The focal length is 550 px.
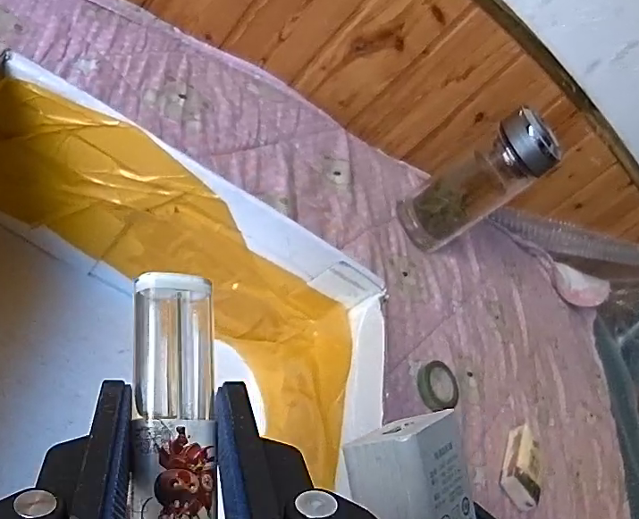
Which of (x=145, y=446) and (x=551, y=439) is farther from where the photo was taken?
(x=551, y=439)

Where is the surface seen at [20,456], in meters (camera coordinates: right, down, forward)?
(-0.143, 0.100, 0.231)

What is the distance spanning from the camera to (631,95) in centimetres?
64.3

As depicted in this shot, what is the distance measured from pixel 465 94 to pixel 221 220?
0.457 meters

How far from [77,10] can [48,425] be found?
370 millimetres

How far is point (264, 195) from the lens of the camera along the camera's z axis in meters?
0.464

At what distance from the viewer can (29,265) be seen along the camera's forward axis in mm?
282

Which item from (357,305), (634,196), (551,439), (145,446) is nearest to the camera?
(145,446)

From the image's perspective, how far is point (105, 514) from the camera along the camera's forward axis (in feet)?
0.243

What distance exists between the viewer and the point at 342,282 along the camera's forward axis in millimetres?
292

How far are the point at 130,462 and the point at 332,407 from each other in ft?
0.575

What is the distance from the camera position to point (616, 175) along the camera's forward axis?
0.756m

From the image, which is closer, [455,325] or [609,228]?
[455,325]

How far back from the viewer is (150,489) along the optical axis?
105 millimetres

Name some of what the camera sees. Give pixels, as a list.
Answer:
- clear printed tube (172,459)

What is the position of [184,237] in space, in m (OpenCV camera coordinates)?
(-0.069, -0.012, 0.278)

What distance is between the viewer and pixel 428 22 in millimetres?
542

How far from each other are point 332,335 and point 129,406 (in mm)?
201
